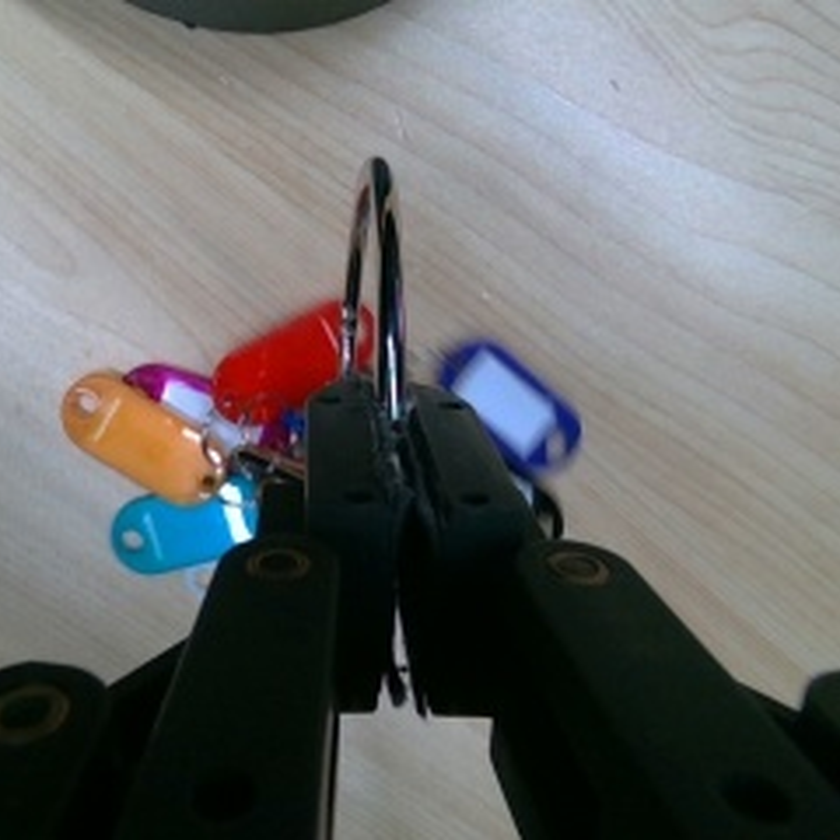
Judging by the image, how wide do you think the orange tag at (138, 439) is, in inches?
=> about 0.8 in
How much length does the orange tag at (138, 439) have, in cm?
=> about 4.7 cm
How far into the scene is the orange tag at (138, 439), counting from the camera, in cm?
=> about 20.2 cm
